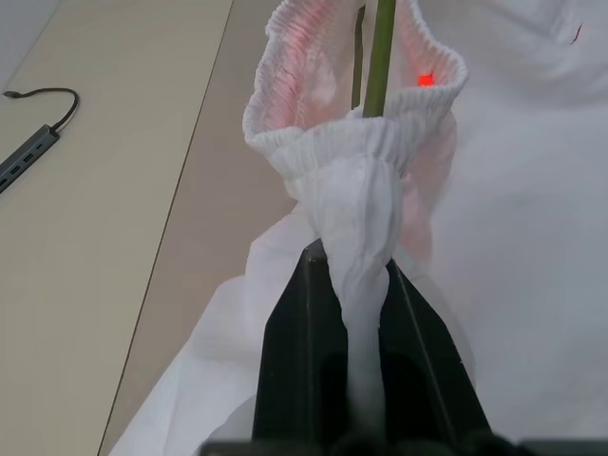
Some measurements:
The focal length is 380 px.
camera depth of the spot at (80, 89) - 0.479 m
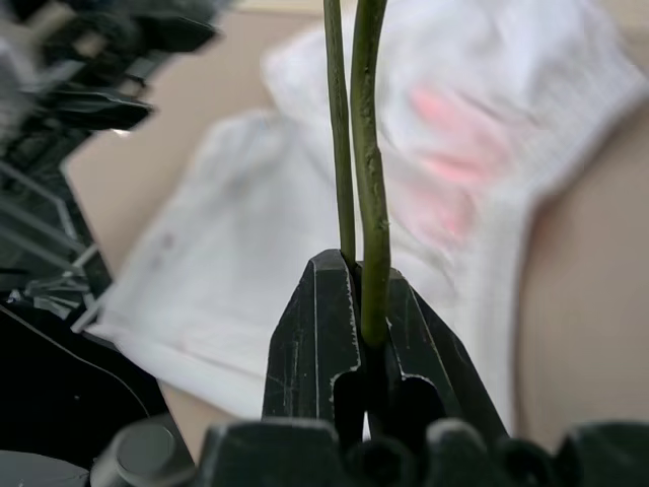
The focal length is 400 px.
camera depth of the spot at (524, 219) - 0.212 m
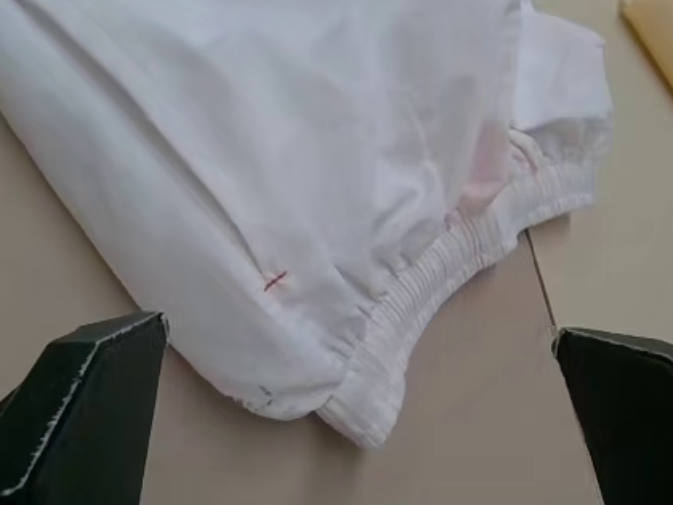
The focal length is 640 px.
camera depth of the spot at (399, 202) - 0.226 m
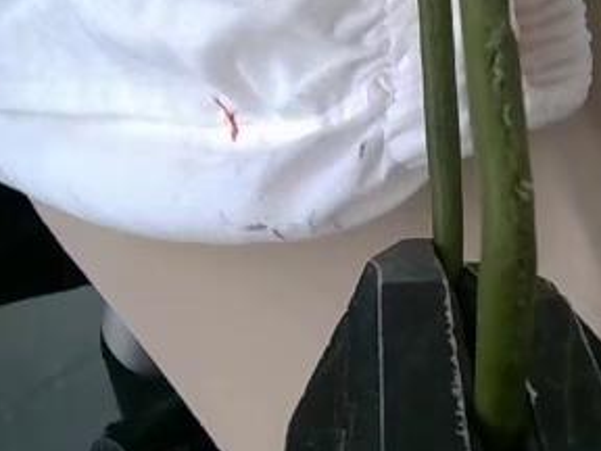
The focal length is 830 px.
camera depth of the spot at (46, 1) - 0.211 m
